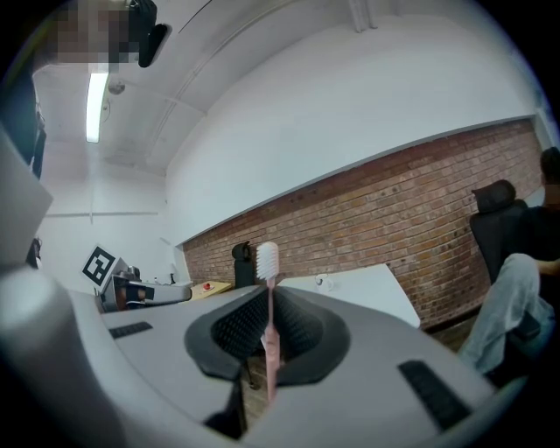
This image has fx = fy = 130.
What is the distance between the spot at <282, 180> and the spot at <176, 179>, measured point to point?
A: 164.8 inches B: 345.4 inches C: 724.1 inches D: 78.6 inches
D
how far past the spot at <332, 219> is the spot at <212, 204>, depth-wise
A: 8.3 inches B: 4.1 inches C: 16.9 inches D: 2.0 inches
C
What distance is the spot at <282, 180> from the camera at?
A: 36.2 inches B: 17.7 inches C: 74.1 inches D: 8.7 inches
A
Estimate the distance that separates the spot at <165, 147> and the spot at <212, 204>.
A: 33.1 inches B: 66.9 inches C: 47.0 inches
B
